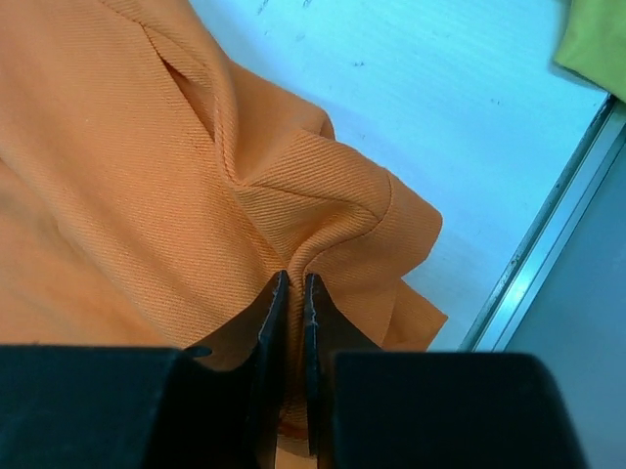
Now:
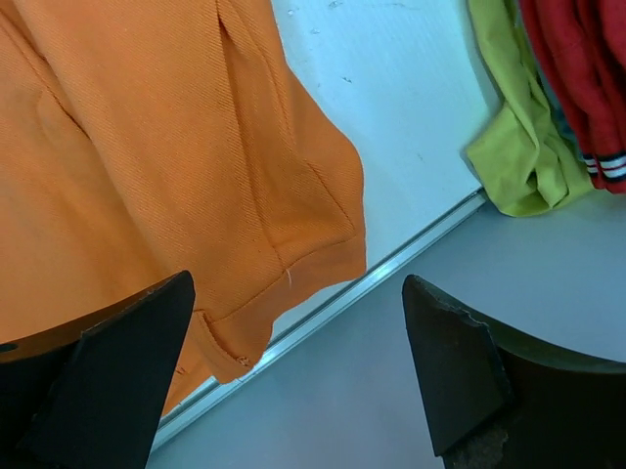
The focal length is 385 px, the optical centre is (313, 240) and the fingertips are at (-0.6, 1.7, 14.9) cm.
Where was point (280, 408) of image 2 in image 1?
out of view
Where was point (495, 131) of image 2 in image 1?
[583, 10]
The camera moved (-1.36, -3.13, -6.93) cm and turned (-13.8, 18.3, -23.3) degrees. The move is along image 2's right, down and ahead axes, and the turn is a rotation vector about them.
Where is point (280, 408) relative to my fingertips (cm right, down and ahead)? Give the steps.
Match in image 1: out of view, so can't triangulate
Estimated depth ~ 29.5 cm
Right of the camera ~ -2.6 cm
Down from the camera ~ 13.1 cm
Offset = (right, down, depth) - fingertips = (-2.6, 13.1, 29.5) - (-0.6, 1.7, 14.9) = (-2.0, 11.4, 14.6) cm
Between the fingers? no
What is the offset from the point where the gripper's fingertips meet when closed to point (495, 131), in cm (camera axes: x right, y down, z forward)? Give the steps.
Match in image 1: (583, 10)
Lens distortion: small
Without the rotation = (583, 10) rotated by (13.8, -18.3, 23.3) degrees = (532, 31)
Disparity in y = 31 - 131 = -100 px
Pixels from centre = 31 - 240 = -209 px
Depth = (focal length * move down - pixels from centre * move ahead) / disparity = (385 * (-3.13) - (-209) * (-6.93)) / (-100) = (-1205.05 - 1448.37) / (-100) = -2653.42 / (-100) = 26.5 cm
Right of the camera = (x - centre x) * depth / focal length = (495 - 313) * 26.5 / 385 = 12.5 cm
Down from the camera = (y - centre y) * depth / focal length = (131 - 240) * 26.5 / 385 = -7.5 cm
Offset = (right, down, depth) - fingertips = (12.5, -7.5, 26.5) - (-0.6, 1.7, 14.9) = (13.1, -9.2, 11.6) cm
Between the fingers? no
